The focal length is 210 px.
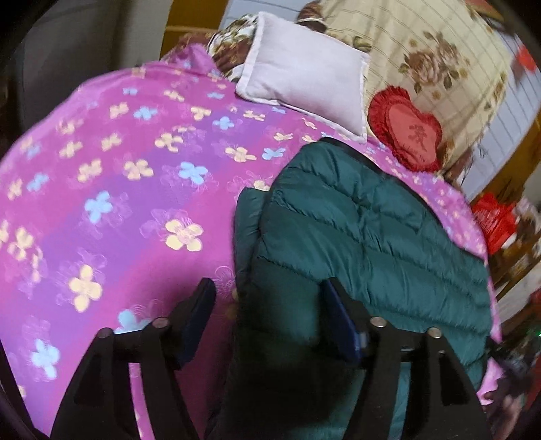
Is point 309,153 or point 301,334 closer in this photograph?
point 301,334

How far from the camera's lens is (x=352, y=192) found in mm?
165

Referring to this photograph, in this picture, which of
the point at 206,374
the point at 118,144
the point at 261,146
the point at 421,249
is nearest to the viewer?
the point at 206,374

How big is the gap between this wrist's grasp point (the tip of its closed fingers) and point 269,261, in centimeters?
1.4

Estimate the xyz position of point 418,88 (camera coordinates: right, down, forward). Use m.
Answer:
(0.639, -0.601, 0.576)

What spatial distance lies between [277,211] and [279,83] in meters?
0.46

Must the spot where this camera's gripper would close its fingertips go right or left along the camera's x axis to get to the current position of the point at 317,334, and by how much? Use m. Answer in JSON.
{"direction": "right", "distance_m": 0.026}

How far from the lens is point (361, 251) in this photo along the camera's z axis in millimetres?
137

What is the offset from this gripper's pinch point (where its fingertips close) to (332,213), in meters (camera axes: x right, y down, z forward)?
(0.046, -0.045, 0.019)

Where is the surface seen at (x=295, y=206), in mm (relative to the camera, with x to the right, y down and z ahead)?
(18, -15, 153)

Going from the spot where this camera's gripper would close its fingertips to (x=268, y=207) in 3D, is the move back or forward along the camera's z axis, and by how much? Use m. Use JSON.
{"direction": "forward", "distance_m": 0.026}

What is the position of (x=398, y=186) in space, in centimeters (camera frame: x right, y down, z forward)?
(12.2, -3.9, 16.9)

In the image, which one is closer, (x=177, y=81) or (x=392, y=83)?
(x=177, y=81)

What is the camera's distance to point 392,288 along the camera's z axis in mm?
125

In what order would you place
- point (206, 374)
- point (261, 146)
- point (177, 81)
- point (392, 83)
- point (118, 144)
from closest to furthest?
point (206, 374), point (118, 144), point (261, 146), point (177, 81), point (392, 83)

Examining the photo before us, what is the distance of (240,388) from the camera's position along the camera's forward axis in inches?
3.21

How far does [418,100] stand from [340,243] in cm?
97.1

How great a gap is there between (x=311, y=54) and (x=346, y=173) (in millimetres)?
528

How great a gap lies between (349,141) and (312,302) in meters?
0.50

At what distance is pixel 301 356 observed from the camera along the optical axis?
0.10 meters

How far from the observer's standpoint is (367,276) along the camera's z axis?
125 mm

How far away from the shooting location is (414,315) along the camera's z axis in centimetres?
12.0

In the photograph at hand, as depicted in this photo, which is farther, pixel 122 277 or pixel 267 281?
pixel 122 277

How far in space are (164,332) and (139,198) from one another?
0.584ft

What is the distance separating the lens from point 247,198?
183 millimetres

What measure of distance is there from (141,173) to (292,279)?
0.704 feet

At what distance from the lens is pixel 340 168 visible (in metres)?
0.17
